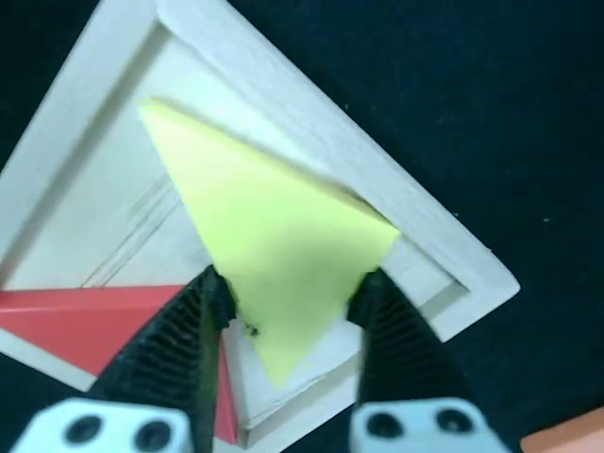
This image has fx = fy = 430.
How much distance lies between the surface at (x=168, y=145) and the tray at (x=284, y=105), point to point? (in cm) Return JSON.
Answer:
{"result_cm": 2.8}
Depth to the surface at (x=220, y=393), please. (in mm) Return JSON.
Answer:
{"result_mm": 144}
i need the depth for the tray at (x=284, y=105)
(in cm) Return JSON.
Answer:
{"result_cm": 9.5}
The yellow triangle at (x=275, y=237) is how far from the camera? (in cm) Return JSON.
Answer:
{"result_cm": 11.2}
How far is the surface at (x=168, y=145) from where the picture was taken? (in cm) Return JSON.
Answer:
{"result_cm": 9.9}
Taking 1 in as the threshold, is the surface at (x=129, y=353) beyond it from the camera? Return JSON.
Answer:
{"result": true}
